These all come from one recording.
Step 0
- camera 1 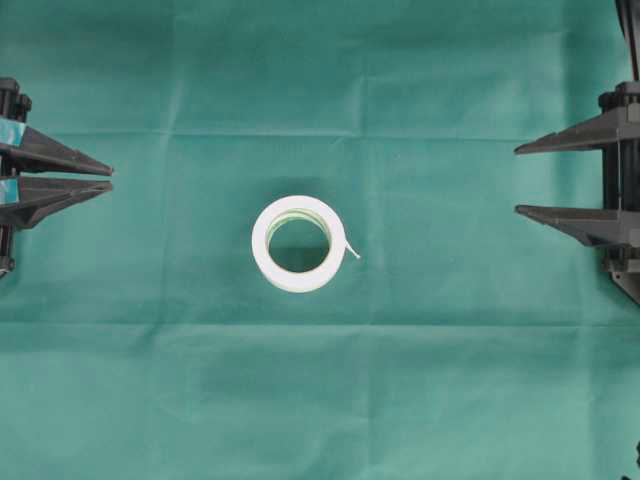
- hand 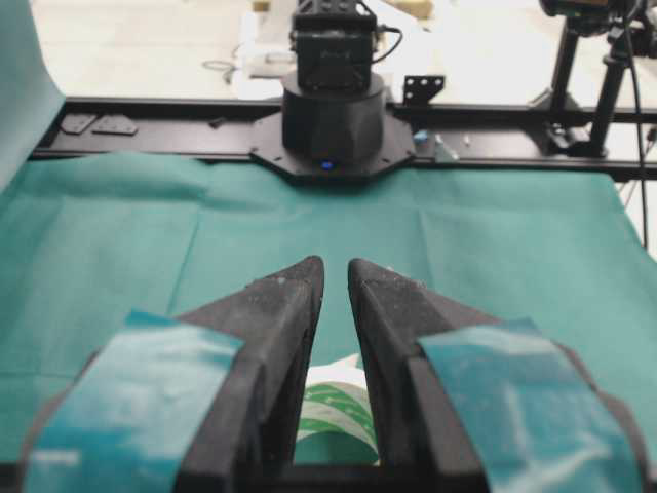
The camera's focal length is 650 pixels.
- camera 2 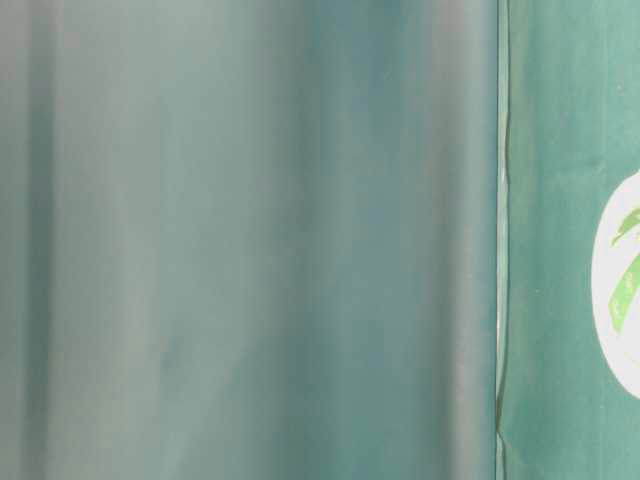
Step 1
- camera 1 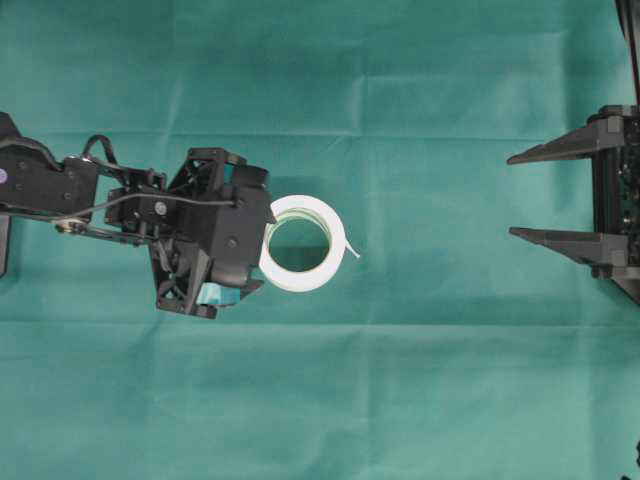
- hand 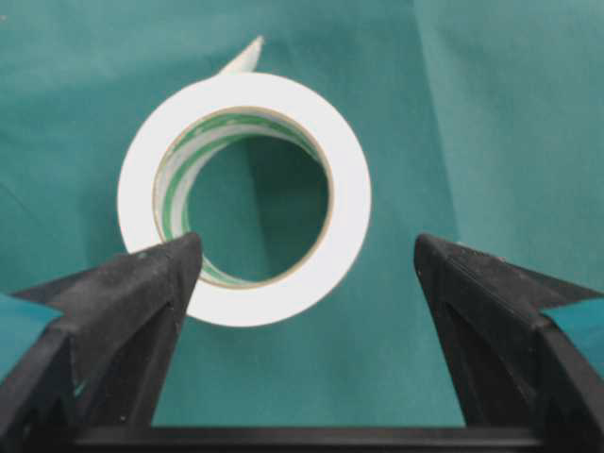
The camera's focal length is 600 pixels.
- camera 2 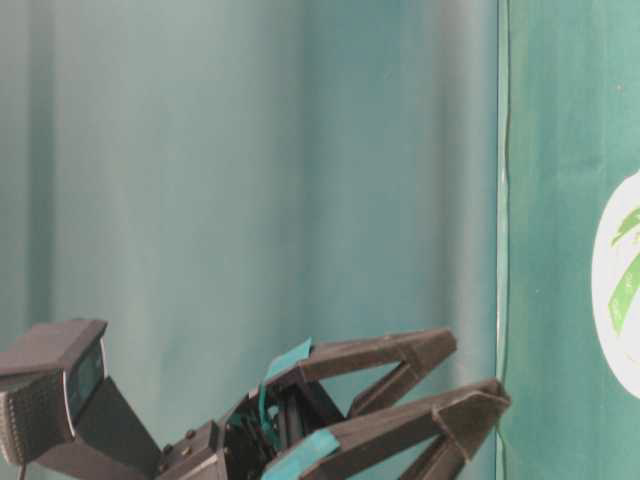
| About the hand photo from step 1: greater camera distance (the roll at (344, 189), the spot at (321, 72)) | The spot at (321, 72). |
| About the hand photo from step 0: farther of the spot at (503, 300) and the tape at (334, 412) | The spot at (503, 300). |
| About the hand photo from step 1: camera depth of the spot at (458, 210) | 28.5 cm. |
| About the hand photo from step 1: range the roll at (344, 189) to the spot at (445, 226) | 7.0 cm. |
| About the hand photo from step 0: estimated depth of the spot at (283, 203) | 71.3 cm. |
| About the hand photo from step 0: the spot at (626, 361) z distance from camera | 50.2 cm. |
